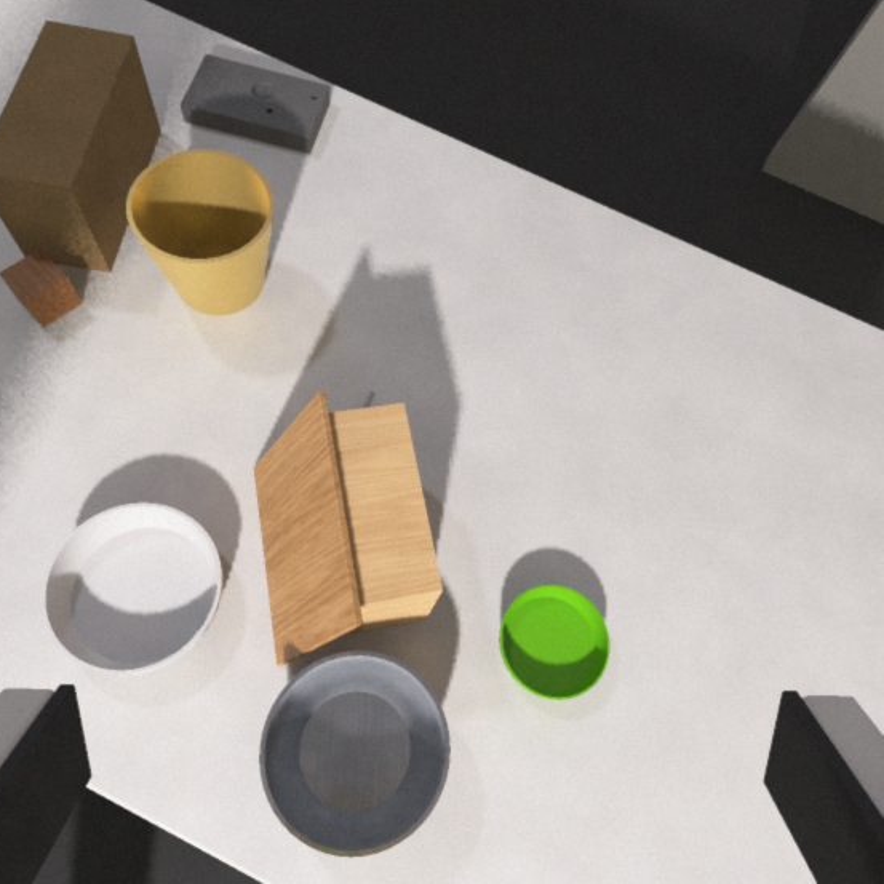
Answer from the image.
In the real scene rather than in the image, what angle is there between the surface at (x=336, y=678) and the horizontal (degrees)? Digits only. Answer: 60
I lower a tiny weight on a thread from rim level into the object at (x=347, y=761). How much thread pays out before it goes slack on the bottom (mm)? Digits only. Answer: 36
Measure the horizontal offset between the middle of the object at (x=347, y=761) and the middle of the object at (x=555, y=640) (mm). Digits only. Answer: 127
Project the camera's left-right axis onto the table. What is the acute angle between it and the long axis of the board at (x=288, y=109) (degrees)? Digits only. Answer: 12
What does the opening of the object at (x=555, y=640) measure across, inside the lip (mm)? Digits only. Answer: 63
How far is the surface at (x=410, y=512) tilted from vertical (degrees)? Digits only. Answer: 90
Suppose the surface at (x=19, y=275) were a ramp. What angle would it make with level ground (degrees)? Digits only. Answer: 0
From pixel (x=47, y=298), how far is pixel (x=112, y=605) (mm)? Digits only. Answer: 202
